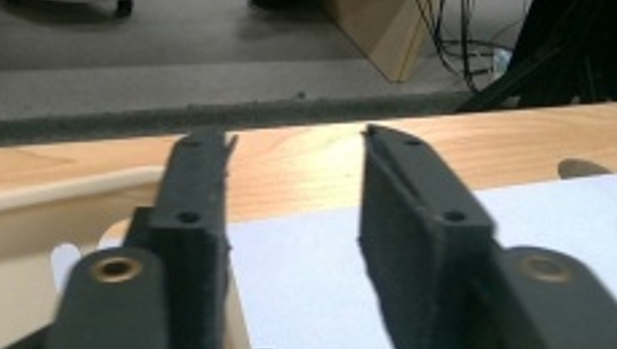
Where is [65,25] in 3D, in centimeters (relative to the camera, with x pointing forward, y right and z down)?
(160.7, -70.9, -43.5)

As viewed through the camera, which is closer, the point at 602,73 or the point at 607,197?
the point at 607,197

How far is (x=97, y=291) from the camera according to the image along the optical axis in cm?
6.4

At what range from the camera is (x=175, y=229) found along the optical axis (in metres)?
0.076

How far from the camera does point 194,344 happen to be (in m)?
0.081

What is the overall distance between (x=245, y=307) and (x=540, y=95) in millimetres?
1388

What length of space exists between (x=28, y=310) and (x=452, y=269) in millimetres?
94

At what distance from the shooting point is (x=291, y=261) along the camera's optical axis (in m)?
0.271

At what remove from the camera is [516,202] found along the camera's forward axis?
342 millimetres

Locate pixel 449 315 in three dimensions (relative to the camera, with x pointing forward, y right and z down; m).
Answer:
(0.081, 0.018, 0.019)

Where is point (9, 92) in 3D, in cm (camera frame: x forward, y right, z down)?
(132.0, -72.2, -19.7)

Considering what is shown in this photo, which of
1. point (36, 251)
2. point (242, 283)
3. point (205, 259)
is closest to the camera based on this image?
point (205, 259)

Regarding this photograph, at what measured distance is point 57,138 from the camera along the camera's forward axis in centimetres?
124.3

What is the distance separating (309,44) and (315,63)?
112mm

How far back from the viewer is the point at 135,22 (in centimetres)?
169.8

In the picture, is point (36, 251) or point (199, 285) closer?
point (199, 285)

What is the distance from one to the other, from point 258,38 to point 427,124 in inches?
56.02

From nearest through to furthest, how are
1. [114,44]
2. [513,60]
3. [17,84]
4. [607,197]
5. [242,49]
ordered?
[607,197]
[17,84]
[513,60]
[114,44]
[242,49]

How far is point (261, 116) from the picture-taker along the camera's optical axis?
4.834 ft

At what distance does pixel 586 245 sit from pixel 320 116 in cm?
122.2

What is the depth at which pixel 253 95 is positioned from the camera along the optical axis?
60.40 inches

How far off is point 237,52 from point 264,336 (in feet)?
4.992

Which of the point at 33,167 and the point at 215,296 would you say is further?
the point at 33,167
